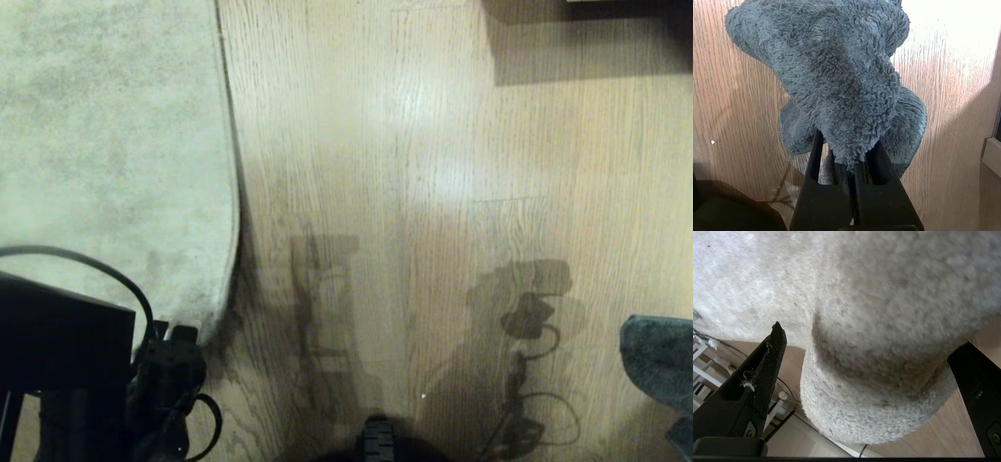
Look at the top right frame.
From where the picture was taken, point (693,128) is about 46.2 cm away.
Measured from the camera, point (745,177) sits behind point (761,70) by 8.2 cm.
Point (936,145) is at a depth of 50.1 cm.
